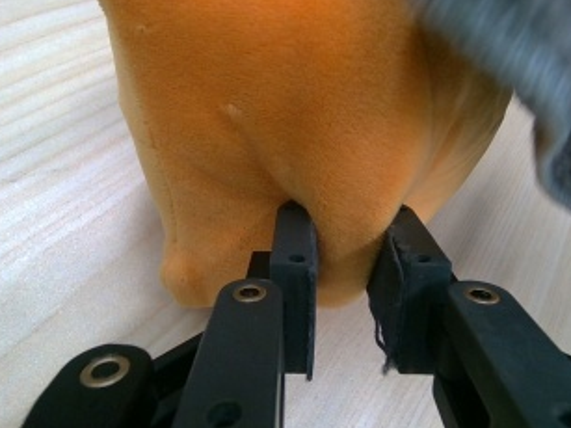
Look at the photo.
pixel (30,77) distance to camera: 167 millimetres
farthest of pixel (164,159) and pixel (557,252): pixel (557,252)
Euclidean the orange cloth at (304,129)–pixel (291,265): 27 millimetres
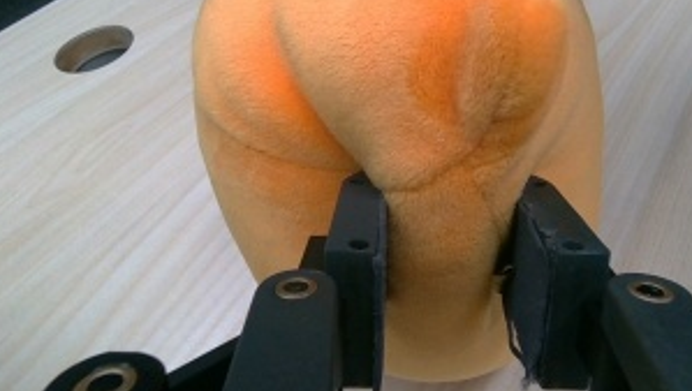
the orange plush at (396,84) distance to camera: 81 millimetres
farthest of pixel (491,359) and pixel (211,218): pixel (211,218)
Euclidean the orange plush at (396,84)–pixel (524,230): 34 millimetres
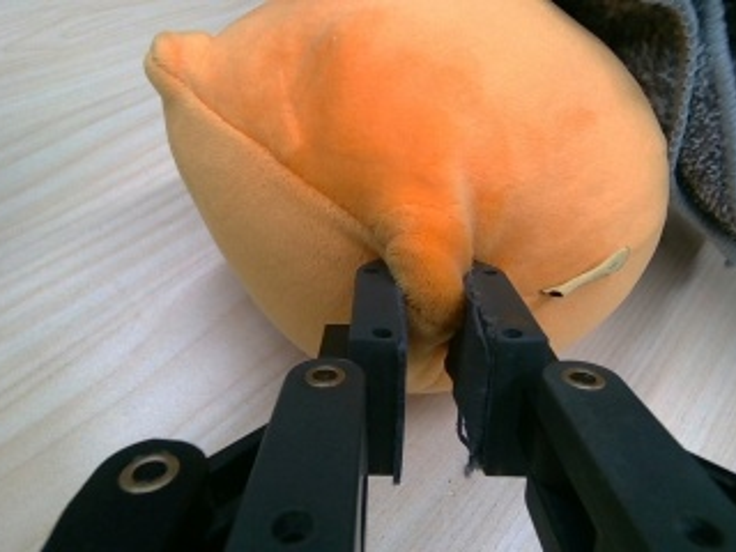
pixel (564,171) distance to camera: 99 millimetres
farthest of the orange plush at (415,171) and pixel (730,422): pixel (730,422)
Euclidean the orange plush at (415,171)–pixel (435,143): 10 millimetres
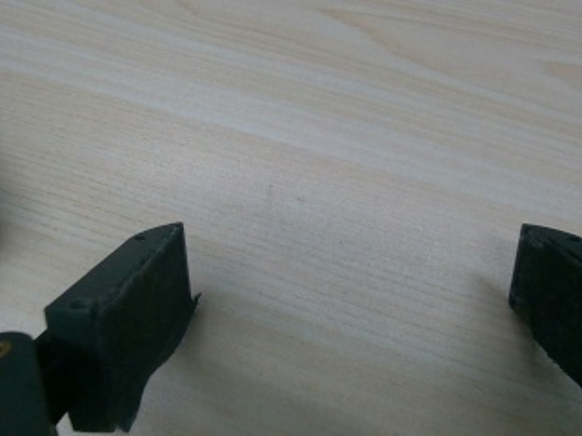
pixel (97,177) distance to camera: 127 millimetres
farthest of pixel (79,326) and pixel (100,97): pixel (100,97)
Euclidean pixel (79,326)–pixel (37,218): 76 millimetres
